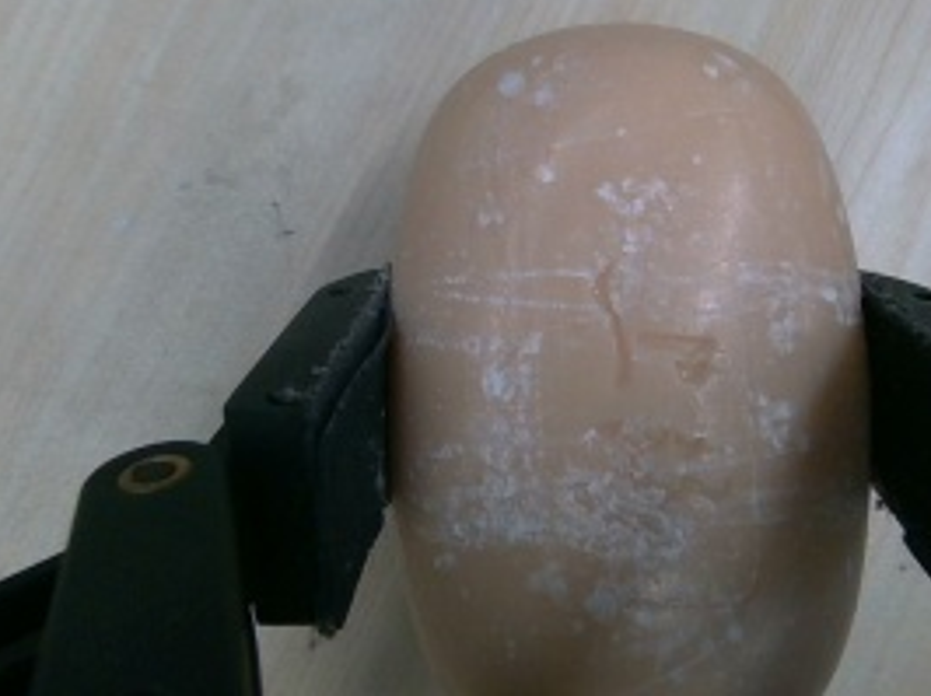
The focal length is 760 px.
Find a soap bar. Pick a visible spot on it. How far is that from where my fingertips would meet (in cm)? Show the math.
Where the fingertips would meet: pixel (621, 327), depth ≈ 11.4 cm
Soap bar: pixel (631, 473), depth ≈ 7.7 cm
Ahead = object depth - fingertip depth = 7.7 - 11.4 = -3.7 cm
Right of the fingertips ≈ -0.2 cm
Down from the fingertips ≈ 1.2 cm
Total distance = sqrt(ahead^2 + right^2 + down^2) = sqrt((-3.7)^2 + (-0.2)^2 + 1.2^2) = 3.9 cm
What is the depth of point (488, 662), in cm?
7.9
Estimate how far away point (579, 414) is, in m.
0.08
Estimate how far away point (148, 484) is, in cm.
6.6
